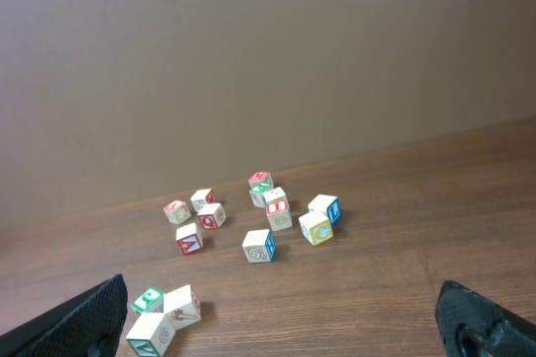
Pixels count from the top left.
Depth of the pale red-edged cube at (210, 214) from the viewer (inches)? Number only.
19.7
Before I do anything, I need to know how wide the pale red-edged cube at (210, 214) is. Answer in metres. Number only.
0.038
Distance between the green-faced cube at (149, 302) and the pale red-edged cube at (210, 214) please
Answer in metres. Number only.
0.175
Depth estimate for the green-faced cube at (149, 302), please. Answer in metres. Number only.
0.348
